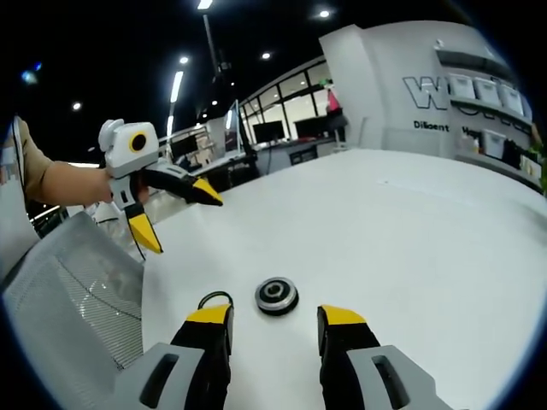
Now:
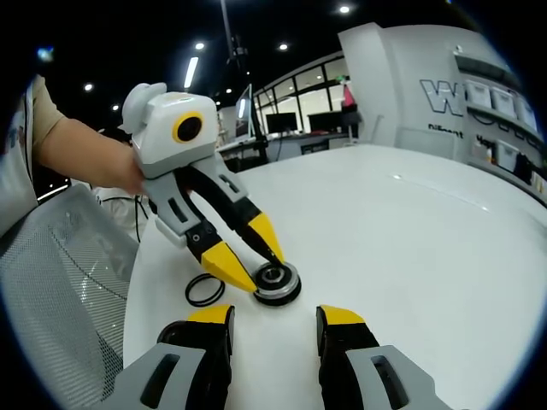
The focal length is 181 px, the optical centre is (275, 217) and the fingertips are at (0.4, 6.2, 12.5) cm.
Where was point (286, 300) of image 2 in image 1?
[286, 310]
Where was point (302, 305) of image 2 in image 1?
[301, 314]
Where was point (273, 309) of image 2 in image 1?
[275, 318]
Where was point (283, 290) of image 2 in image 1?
[283, 302]
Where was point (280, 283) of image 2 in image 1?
[281, 296]
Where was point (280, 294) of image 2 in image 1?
[281, 305]
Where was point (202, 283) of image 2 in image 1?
[212, 299]
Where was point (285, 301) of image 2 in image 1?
[286, 311]
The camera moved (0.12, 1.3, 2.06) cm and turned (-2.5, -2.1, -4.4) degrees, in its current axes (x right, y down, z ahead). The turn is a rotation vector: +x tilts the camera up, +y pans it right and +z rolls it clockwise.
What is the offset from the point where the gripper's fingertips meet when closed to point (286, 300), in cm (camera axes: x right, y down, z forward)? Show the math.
Same point in image 1: (286, 310)
Lens distortion: small
Without the rotation = (286, 310) rotated by (2.5, 2.1, 4.4) degrees = (286, 301)
Shift in y = 301 − 300 = 1 px, too small to triangulate
Depth ≈ 13.6 cm
Right of the camera ≈ 0.9 cm
Down from the camera ≈ 6.8 cm
From the fingertips = (right, down, depth) − fingertips = (0.9, 6.8, 13.6) − (0.4, 6.2, 12.5) = (0.5, 0.6, 1.1) cm
Between the fingers? maybe
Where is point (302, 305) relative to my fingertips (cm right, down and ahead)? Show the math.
Same point in image 1: (301, 314)
Lens distortion: too large to triangulate
Depth ≈ 13.6 cm
Right of the camera ≈ 2.2 cm
Down from the camera ≈ 7.3 cm
From the fingertips = (right, down, depth) − fingertips = (2.2, 7.3, 13.6) − (0.4, 6.2, 12.5) = (1.8, 1.1, 1.1) cm
Between the fingers? maybe
